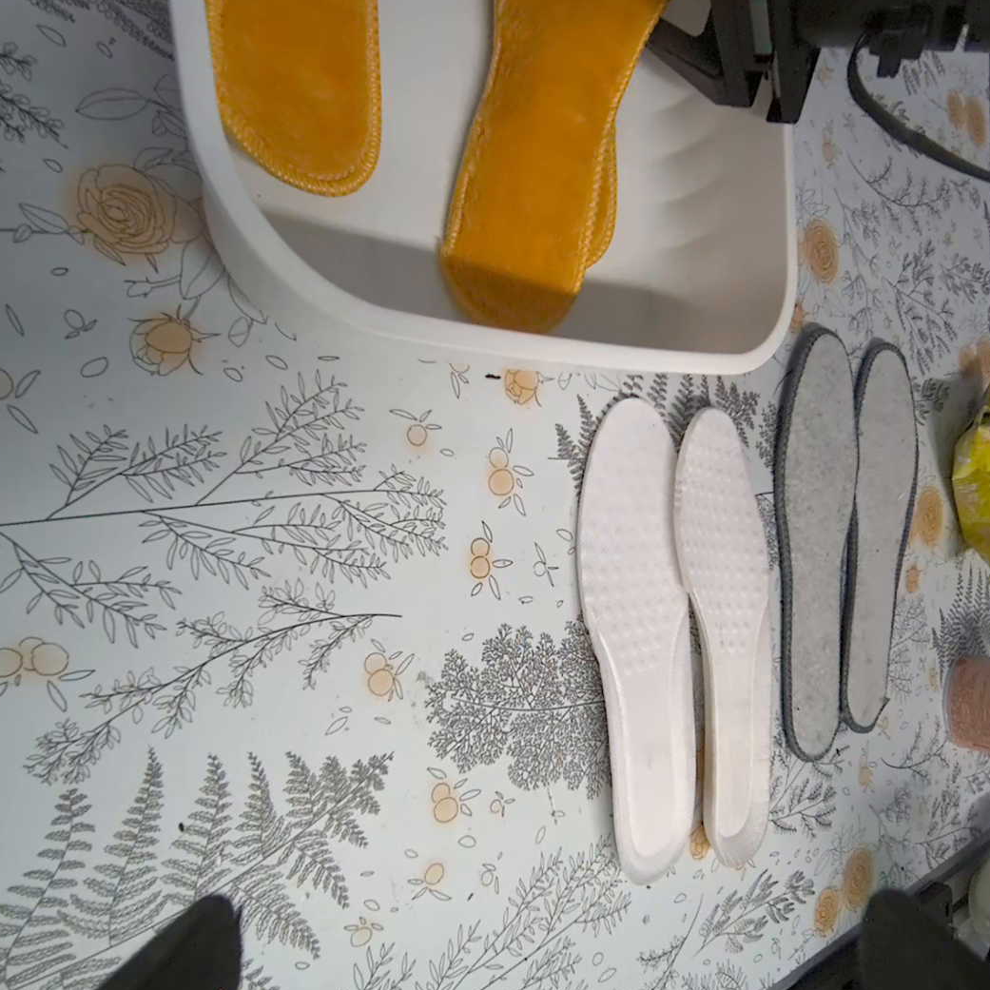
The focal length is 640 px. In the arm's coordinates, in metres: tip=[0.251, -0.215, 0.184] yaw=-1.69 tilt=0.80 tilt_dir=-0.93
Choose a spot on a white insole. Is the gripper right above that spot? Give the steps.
White insole: pixel (637, 614)
Spot straight below the gripper: (264, 730)
Error right in the picture ≈ 0.172 m
Error up in the picture ≈ 0.036 m
Picture right, in the arm's axes = (cos(yaw), sin(yaw)) = (cos(-1.69), sin(-1.69)) = (-0.119, -0.993)
Picture up, in the arm's axes = (-sin(yaw), cos(yaw)) = (0.993, -0.119)
Move = error right · picture right + error up · picture up = 0.172 · (-0.119, -0.993) + 0.036 · (0.993, -0.119) = (0.015, -0.175) m
New position = tip + move = (0.251, -0.215) + (0.015, -0.175) = (0.266, -0.390) m
Length of the move = √(0.015² + (-0.175)²) = 0.176 m
Lined up (within 0.02 m)? 0.176 ≥ 0.02, so no
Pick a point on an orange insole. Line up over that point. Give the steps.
Orange insole: pixel (529, 230)
Spot straight below the gripper: (264, 730)
Error right in the picture ≈ 0.101 m
Error up in the picture ≈ 0.193 m
Picture right, in the arm's axes = (cos(yaw), sin(yaw)) = (cos(-1.69), sin(-1.69)) = (-0.119, -0.993)
Picture up, in the arm's axes = (-sin(yaw), cos(yaw)) = (0.993, -0.119)
Move = error right · picture right + error up · picture up = 0.101 · (-0.119, -0.993) + 0.193 · (0.993, -0.119) = (0.180, -0.123) m
New position = tip + move = (0.251, -0.215) + (0.180, -0.123) = (0.431, -0.338) m
Length of the move = √(0.180² + (-0.123)²) = 0.218 m
Lined up to begin with (within 0.02 m)? 0.218 ≥ 0.02, so no
